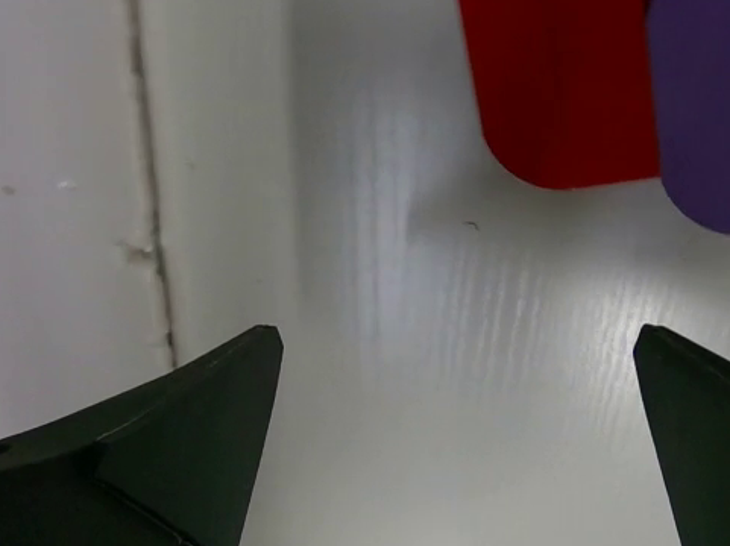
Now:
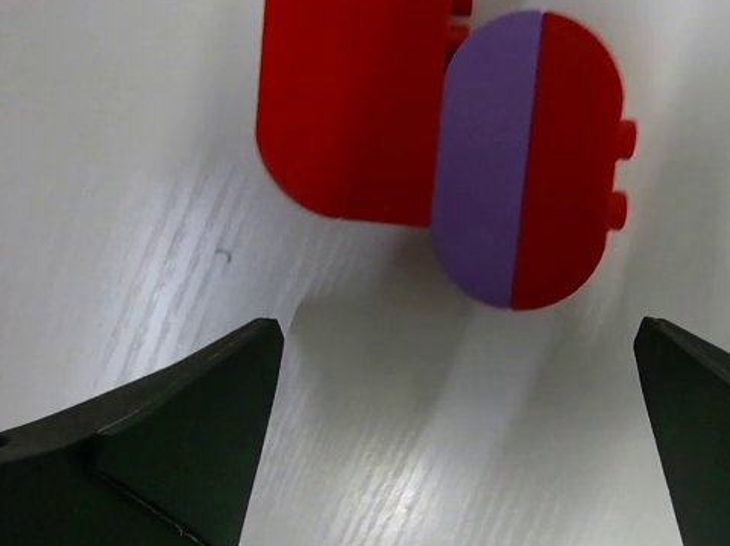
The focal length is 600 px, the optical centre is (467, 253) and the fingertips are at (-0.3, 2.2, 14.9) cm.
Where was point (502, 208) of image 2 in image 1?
out of view
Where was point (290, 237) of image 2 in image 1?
[530, 202]
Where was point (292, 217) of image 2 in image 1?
[528, 189]
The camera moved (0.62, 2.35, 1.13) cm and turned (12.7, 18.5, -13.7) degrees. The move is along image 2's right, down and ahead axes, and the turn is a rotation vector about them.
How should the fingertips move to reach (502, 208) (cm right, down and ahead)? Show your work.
In image 1: out of view, so can't triangulate
Depth by eye ≈ 12.6 cm
Right of the camera = (x - centre x) × depth / focal length = (502 - 467) × 12.6 / 600 = 0.7 cm
Down from the camera = (y - centre y) × depth / focal length = (208 - 253) × 12.6 / 600 = -0.9 cm
From the fingertips = (right, down, depth) - fingertips = (0.7, -0.9, 12.6) - (-0.3, 2.2, 14.9) = (1.0, -3.1, -2.3) cm
Between the fingers? no
